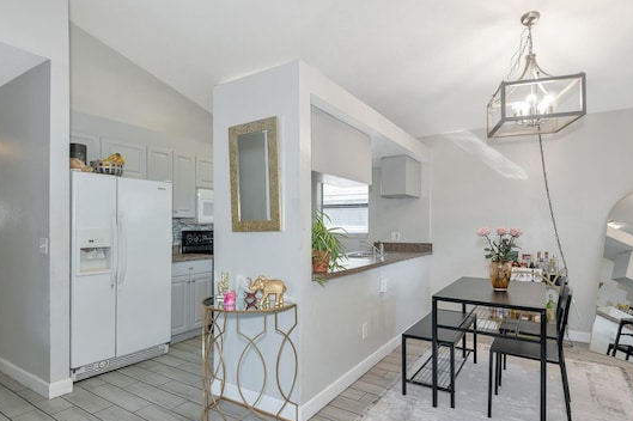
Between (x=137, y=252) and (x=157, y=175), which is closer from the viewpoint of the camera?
(x=137, y=252)

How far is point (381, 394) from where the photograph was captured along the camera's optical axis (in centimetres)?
275

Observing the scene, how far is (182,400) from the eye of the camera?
2689mm

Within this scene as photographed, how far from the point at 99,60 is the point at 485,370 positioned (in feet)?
16.1

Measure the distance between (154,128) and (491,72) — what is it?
375 centimetres

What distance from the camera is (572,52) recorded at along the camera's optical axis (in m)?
3.17

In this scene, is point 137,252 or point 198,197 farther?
point 198,197

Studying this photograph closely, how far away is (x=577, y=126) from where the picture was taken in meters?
4.06

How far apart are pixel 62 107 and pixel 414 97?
3322 millimetres

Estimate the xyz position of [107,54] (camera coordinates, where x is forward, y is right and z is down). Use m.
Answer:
(4.11, -2.29, -1.70)

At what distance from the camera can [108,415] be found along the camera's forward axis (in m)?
2.47

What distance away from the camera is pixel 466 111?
434 centimetres

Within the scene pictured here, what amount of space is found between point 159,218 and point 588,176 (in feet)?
14.8

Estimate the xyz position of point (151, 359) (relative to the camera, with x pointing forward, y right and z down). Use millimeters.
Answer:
(3528, -1568, 1416)

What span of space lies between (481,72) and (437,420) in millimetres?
3079

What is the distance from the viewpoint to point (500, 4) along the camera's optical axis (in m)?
2.74

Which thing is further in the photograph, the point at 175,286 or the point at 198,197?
the point at 198,197

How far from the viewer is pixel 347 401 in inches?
104

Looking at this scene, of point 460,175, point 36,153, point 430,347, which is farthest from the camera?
point 460,175

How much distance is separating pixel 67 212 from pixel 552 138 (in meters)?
4.82

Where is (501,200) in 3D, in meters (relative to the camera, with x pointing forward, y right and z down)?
(4.47, 2.24, -0.12)

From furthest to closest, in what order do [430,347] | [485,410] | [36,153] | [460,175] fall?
1. [460,175]
2. [430,347]
3. [36,153]
4. [485,410]

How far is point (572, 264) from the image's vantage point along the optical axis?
407 cm
